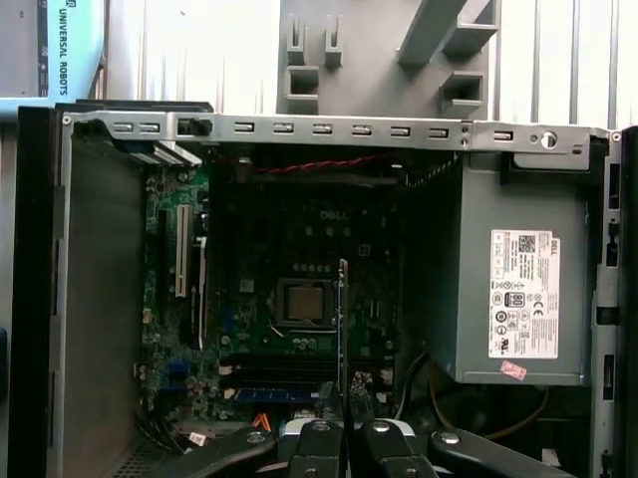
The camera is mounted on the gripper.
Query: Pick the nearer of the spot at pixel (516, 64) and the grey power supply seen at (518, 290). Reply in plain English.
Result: the grey power supply seen at (518, 290)
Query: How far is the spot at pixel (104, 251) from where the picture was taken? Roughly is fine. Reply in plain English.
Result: The spot at pixel (104, 251) sits about 0.31 m away.
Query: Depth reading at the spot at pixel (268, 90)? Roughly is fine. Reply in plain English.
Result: Close to 0.39 m.
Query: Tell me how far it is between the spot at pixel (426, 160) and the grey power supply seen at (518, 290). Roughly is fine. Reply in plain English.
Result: I'd say 0.10 m.
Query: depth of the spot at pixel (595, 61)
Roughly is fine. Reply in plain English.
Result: About 0.39 m.
